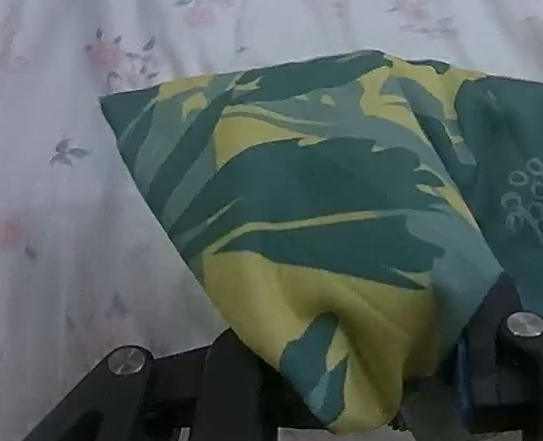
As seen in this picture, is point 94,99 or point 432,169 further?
point 94,99

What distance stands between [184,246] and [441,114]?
7.7cm

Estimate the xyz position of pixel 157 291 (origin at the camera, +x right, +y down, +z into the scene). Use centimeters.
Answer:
(-5.4, 3.5, 22.6)

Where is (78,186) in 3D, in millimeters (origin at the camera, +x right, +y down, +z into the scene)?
(-101, -12, 240)

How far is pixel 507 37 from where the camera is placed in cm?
31.7

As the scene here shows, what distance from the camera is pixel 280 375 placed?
0.264 feet

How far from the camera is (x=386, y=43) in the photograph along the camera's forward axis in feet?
1.01

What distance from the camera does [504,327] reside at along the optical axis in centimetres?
7.7

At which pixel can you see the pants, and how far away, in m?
[395,202], 0.085 m

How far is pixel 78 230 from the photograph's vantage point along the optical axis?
0.758 ft

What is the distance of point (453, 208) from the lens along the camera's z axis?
8.7 centimetres

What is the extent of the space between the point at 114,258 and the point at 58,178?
2.09 inches

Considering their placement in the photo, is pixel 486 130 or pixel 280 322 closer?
pixel 280 322

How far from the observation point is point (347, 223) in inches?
3.27

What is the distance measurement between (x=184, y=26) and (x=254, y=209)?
247 mm

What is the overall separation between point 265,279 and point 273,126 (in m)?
0.03

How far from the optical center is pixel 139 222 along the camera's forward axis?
0.24 m
